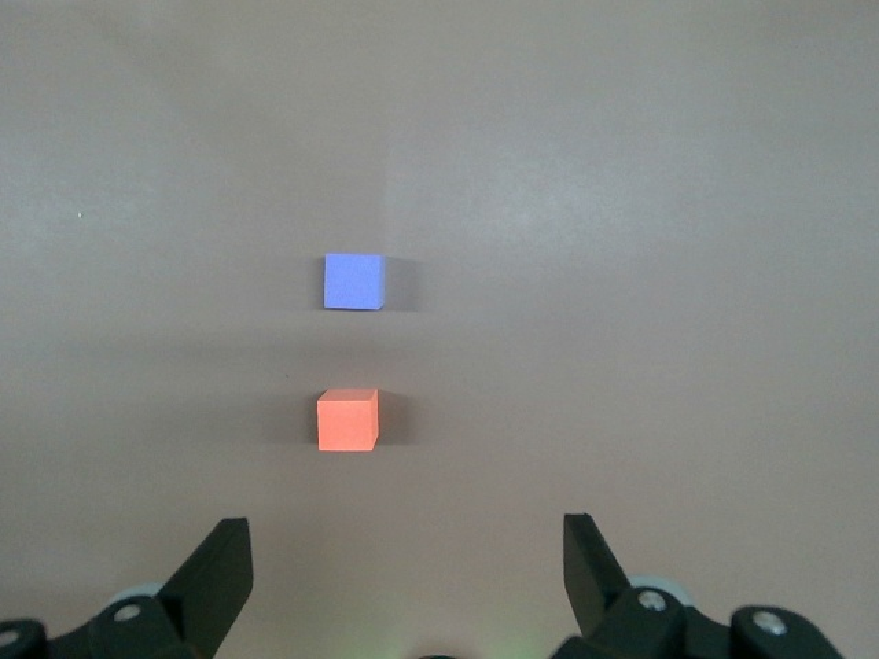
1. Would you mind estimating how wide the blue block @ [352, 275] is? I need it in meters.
0.066m
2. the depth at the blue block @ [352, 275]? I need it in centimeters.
58.7cm
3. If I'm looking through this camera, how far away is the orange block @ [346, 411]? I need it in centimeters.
60.7cm
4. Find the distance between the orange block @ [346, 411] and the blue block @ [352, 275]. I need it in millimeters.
155mm
